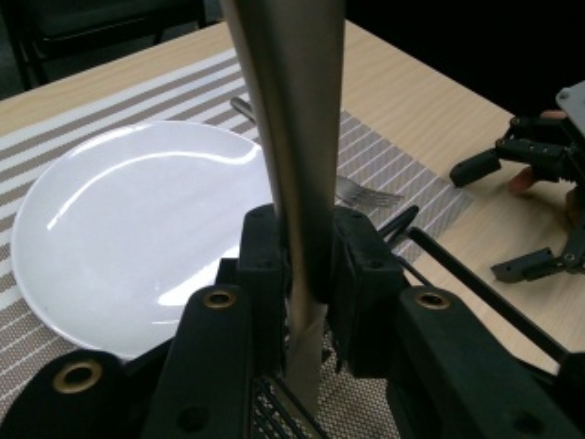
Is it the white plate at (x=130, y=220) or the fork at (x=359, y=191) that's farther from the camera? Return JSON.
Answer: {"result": "fork"}
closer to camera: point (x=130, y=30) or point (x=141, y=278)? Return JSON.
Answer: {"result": "point (x=141, y=278)"}
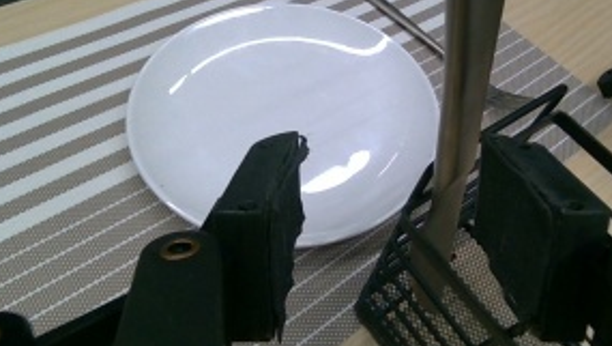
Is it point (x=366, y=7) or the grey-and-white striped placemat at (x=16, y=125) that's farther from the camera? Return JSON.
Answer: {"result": "point (x=366, y=7)"}
